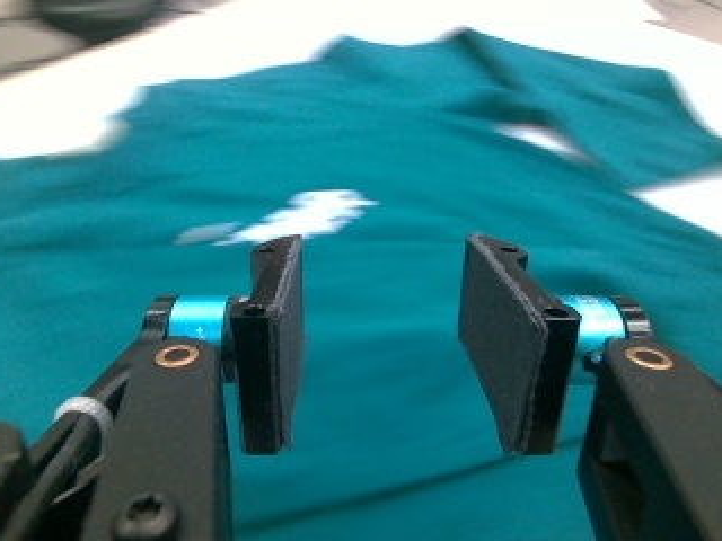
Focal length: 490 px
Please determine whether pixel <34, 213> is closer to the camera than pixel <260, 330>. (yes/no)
no
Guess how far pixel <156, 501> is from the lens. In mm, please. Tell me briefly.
The distance between the lens and pixel <156, 501> is 47 mm.
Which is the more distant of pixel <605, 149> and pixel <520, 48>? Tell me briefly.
Of the two, pixel <605, 149> and pixel <520, 48>, the farther is pixel <520, 48>.
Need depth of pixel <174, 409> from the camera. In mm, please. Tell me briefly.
Relative to the camera, pixel <174, 409> sits at a depth of 60 mm.
